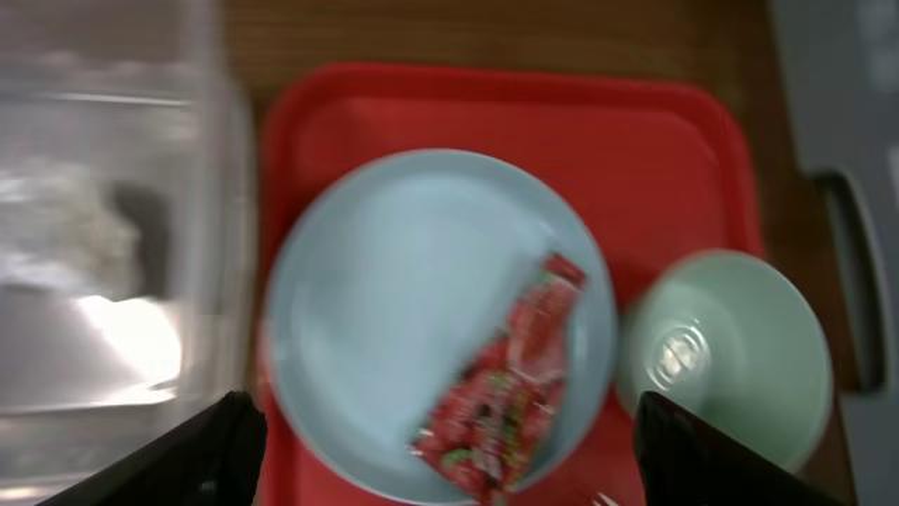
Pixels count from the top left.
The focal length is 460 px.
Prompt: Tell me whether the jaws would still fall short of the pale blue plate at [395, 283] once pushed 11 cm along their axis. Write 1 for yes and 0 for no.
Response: 1

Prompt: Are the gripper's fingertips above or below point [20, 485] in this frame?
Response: above

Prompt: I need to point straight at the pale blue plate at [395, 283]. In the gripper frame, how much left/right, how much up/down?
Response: 3.1 cm to the left and 5.6 cm down

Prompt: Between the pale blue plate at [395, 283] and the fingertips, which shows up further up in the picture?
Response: the pale blue plate at [395, 283]

